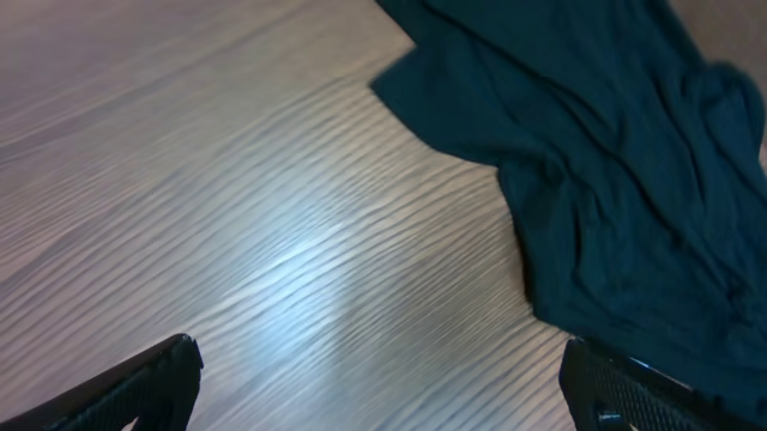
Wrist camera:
How far is the black cloth near (x=566, y=90) from my fingertips? Answer in centimetres. Leave out the unit. 34.8
